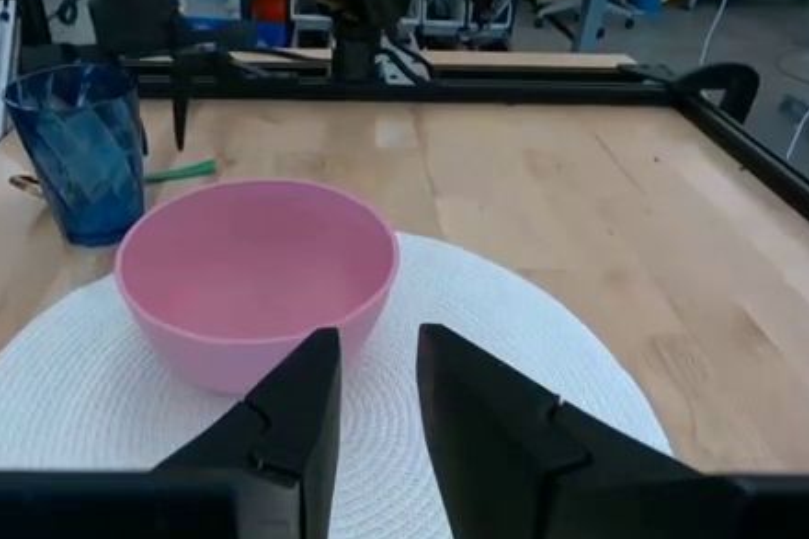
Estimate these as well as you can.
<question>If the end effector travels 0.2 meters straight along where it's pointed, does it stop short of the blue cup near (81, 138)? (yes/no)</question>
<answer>yes</answer>
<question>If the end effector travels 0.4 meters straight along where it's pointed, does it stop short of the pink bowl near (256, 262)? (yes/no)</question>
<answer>no</answer>
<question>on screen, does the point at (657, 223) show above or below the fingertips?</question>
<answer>above</answer>
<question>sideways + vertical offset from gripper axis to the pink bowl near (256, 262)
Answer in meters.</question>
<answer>0.052 to the left and 0.092 down</answer>
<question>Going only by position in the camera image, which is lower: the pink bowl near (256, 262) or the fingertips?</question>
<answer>the fingertips</answer>
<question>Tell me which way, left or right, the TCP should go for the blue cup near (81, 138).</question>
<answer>left</answer>
